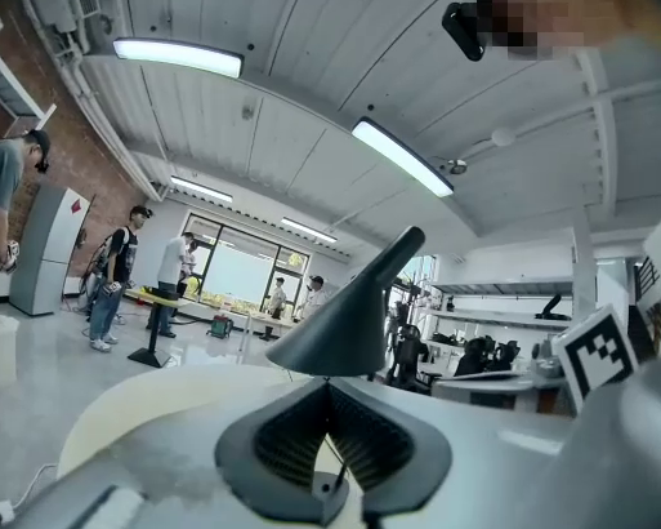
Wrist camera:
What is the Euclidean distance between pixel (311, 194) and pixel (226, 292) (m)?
2.945 m
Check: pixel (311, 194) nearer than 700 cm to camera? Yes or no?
yes
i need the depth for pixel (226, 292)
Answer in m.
4.070 m
